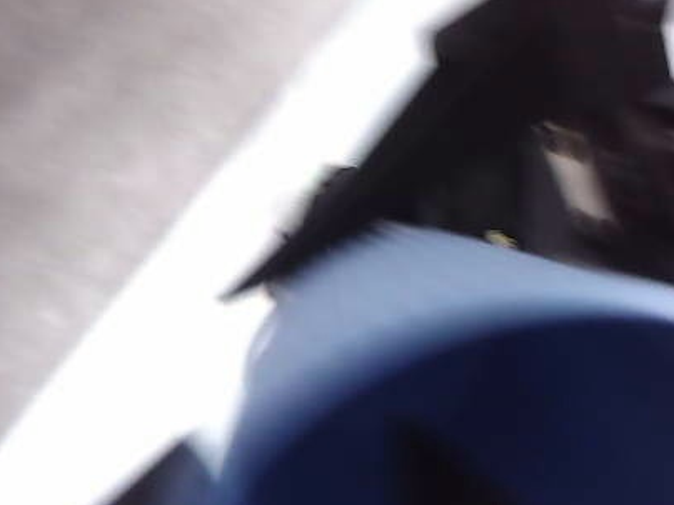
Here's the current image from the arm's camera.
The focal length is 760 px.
* **true distance the surface at x=411, y=444 to the surface at x=538, y=450:** 87mm
* **depth of the surface at x=84, y=427:** 303mm
* **the surface at x=411, y=444 distance from viewpoint:** 115mm
* **the surface at x=394, y=192 ↔ the surface at x=456, y=87 distance:** 34mm
* **the surface at x=332, y=489 camera range:** 180mm
* **3D distance between the surface at x=84, y=427 and the surface at x=332, y=489:** 160mm
* **camera depth of the surface at x=394, y=192:** 222mm
* **estimated depth of the surface at x=456, y=87:** 212mm
